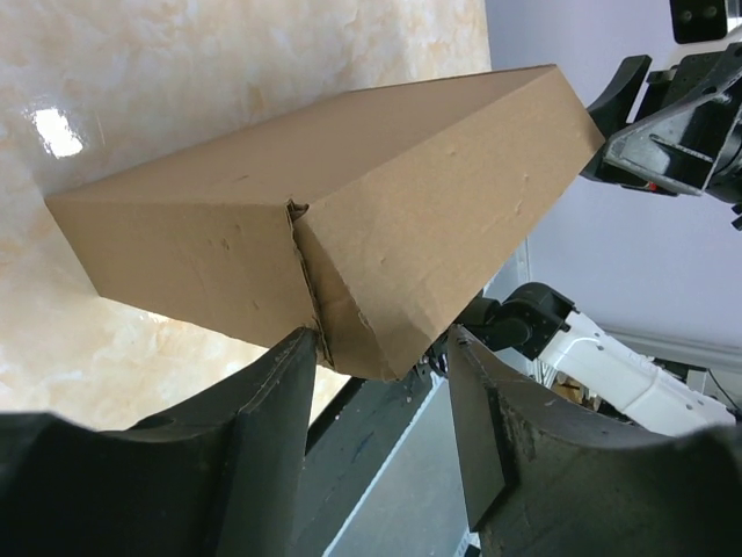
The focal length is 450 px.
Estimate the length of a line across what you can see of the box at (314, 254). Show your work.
Actual size ~ 26.2 cm
Edges: (153, 311), (588, 160)
Size in pixels = sqrt((588 - 153)**2 + (311 - 160)**2) = 460 px
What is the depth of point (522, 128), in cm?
22.9
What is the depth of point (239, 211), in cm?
14.5
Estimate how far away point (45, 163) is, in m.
0.227
